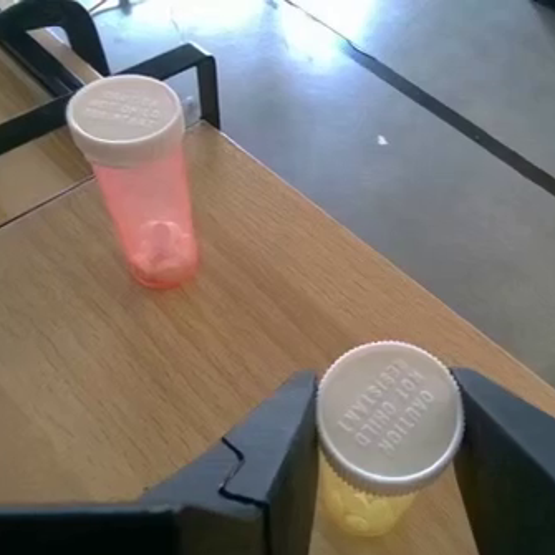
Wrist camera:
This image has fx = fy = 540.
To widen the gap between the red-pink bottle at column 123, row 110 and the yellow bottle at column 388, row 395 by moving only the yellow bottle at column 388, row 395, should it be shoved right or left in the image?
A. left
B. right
B

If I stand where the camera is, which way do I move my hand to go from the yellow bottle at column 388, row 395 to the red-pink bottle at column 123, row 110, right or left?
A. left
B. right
A

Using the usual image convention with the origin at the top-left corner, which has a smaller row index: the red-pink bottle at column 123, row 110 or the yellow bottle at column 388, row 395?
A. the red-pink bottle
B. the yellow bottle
A

